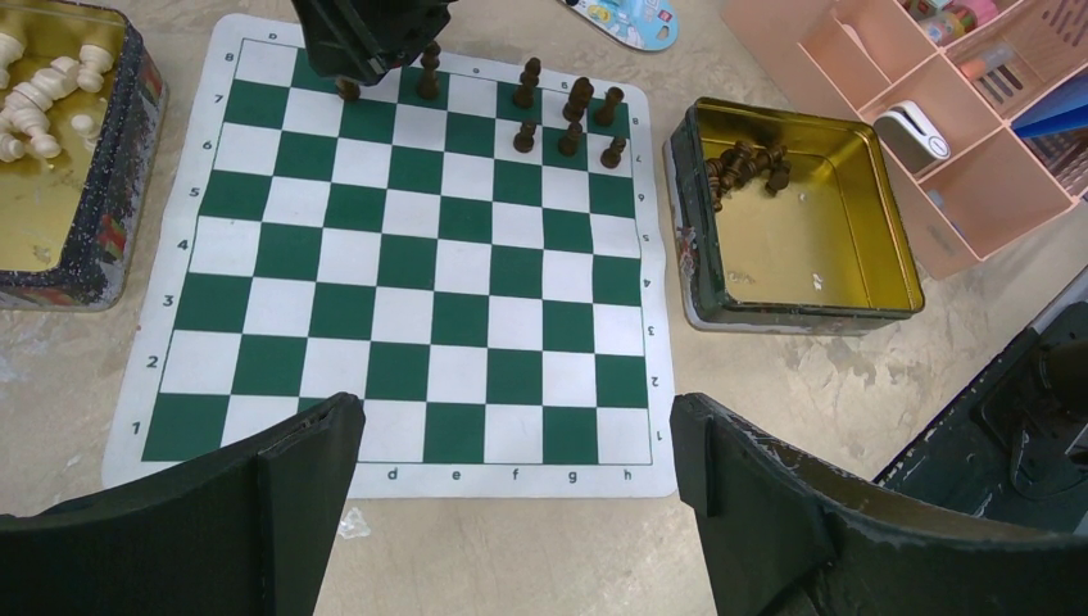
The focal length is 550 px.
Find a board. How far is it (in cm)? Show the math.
Pixel: (417, 268)
Opposite edges: (157, 250), (663, 273)
Size in pixels = sqrt((663 - 157)^2 + (273 - 250)^2) = 507 px
Actual size ≈ 33.4 cm
Distance from the camera = focal length * actual size / size in pixels = 550 * 33.4 / 507 = 36.2 cm
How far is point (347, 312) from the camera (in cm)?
34.7
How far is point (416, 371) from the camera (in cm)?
34.6
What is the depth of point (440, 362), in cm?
35.2
